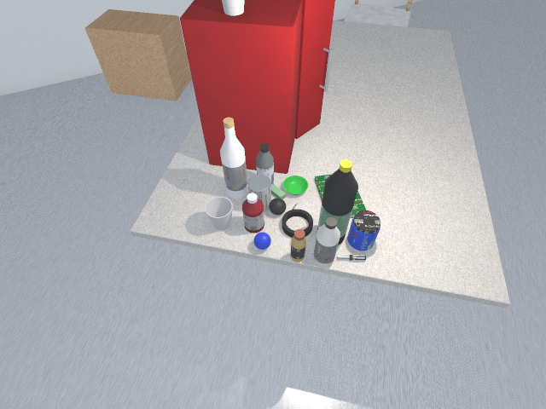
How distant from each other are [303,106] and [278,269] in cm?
82.1

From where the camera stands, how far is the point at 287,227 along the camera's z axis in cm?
108.5

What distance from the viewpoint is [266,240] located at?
3.367 feet

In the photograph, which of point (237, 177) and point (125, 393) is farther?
point (125, 393)

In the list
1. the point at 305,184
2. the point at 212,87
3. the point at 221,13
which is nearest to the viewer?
the point at 221,13

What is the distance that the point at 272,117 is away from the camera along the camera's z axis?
1081 mm

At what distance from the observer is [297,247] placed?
38.28 inches

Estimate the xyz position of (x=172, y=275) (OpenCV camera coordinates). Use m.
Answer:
(-0.494, 0.351, 1.699)

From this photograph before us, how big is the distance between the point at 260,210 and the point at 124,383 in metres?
0.972

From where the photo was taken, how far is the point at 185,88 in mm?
2744

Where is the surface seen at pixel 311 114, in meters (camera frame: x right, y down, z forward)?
(0.153, -0.355, 1.361)

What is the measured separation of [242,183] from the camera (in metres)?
1.145

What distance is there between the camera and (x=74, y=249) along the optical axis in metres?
1.798

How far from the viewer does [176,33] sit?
8.037ft

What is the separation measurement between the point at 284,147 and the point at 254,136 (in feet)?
0.352

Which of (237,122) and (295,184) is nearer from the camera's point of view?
(237,122)

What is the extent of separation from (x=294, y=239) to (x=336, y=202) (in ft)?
0.519

